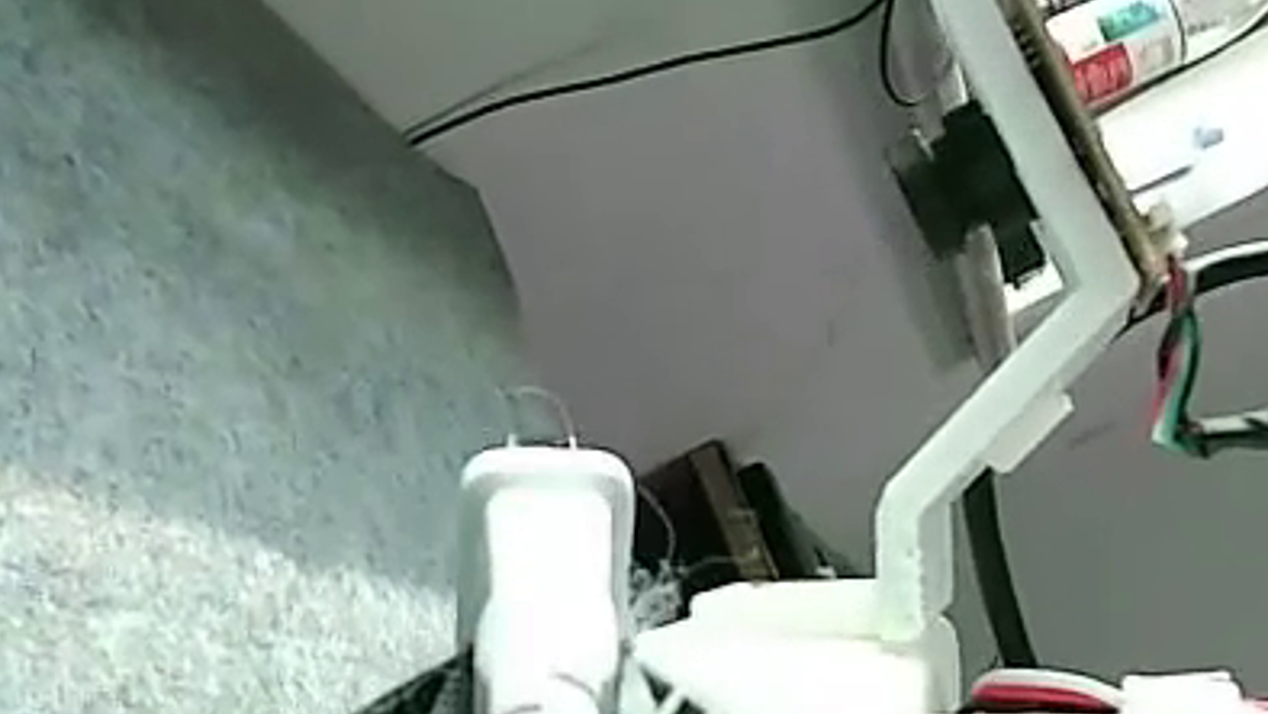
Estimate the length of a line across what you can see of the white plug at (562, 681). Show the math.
Physical span ≈ 1.2 cm
Edges: (474, 681), (616, 681)
Span in pixels = 616 − 474 = 142 px
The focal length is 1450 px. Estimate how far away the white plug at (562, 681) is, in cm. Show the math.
Distance from the camera = focal length × physical span ÷ span in pixels = 1450 × 1.2 ÷ 142 = 12.3 cm
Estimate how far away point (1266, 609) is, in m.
1.429
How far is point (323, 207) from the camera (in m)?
0.497
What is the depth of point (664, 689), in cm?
12.6
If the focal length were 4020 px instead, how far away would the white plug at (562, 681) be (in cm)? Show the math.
Distance from the camera = focal length × physical span ÷ span in pixels = 4020 × 1.2 ÷ 142 = 34.0 cm
